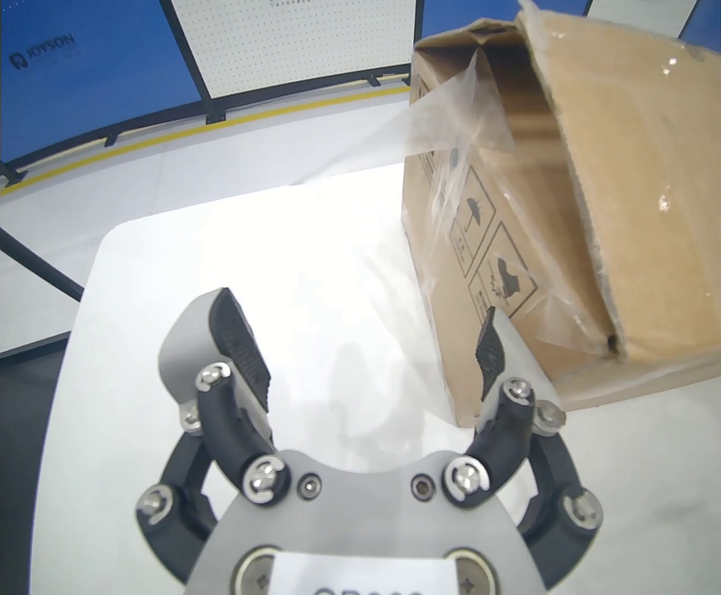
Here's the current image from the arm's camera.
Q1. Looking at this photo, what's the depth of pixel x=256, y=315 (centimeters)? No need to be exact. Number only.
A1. 26

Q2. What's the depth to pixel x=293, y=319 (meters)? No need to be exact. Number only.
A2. 0.26

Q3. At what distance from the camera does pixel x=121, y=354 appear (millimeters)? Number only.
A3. 249

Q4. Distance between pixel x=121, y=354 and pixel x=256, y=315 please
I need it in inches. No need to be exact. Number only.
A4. 5

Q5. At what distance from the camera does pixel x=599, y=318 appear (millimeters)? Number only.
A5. 80

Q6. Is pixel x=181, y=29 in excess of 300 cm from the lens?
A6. No

